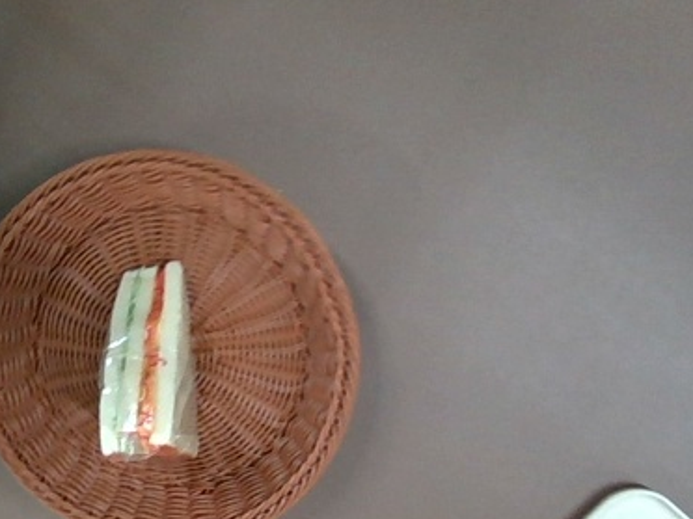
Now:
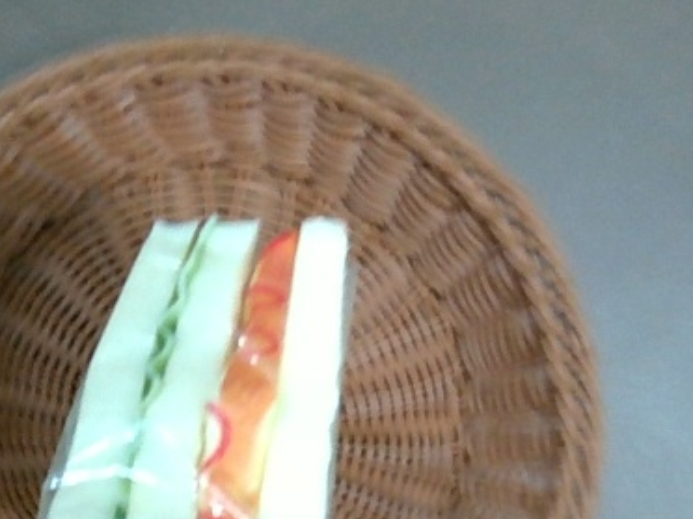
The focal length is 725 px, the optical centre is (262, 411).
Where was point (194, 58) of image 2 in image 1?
[126, 163]
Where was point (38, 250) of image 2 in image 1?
[64, 263]
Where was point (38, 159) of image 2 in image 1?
[58, 218]
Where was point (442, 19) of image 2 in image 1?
[263, 111]
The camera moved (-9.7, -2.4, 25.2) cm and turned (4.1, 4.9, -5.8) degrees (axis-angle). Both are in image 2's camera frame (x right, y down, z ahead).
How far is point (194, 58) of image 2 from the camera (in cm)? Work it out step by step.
Same point in image 1: (126, 163)
Lens distortion: small
With the camera's turn undone = (126, 163) rotated by (-4.1, -4.9, 5.8) degrees = (88, 200)
Parallax in y = 200 - 58 = 142 px
Pixels from centre = 200 - 411 = -211 px
Depth = (focal length * move down - pixels from centre * move ahead) / parallax = (725 * (-2.4) - (-211) * 25.2) / 142 = (-1740 - (-5317.2)) / 142 = 3577.2 / 142 = 25.2 cm
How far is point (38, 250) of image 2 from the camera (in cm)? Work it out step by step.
Same point in image 1: (64, 263)
Lens distortion: small
With the camera's turn undone = (64, 263) rotated by (-4.1, -4.9, 5.8) degrees = (13, 291)
Parallax in y = 291 - 250 = 41 px
Pixels from centre = 291 - 411 = -120 px
Depth = (focal length * move down - pixels from centre * move ahead) / parallax = (725 * (-2.4) - (-120) * 25.2) / 41 = (-1740 - (-3024)) / 41 = 1284 / 41 = 31.3 cm
